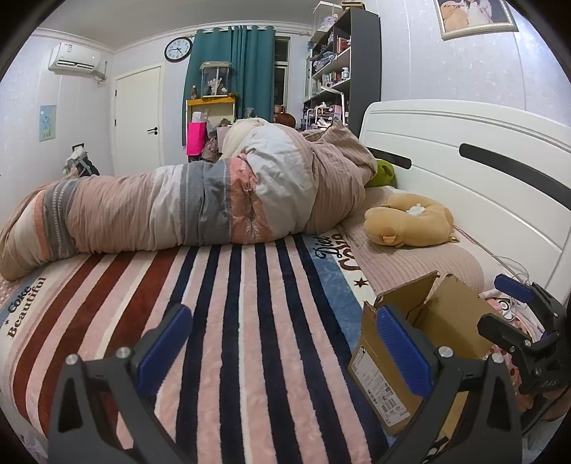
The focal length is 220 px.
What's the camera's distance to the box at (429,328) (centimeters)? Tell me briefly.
The box at (429,328) has a depth from the camera of 29.3 cm.
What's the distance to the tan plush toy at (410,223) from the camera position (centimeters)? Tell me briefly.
The range from the camera to the tan plush toy at (410,223) is 51.9 cm.
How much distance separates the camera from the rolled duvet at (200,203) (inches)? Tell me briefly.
The rolled duvet at (200,203) is at a depth of 22.9 in.
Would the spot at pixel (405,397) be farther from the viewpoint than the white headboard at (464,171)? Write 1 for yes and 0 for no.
0
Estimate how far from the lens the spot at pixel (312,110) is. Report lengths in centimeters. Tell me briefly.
The range from the camera to the spot at pixel (312,110) is 206.4 cm.
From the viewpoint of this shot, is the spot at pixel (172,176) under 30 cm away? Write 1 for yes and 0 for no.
0
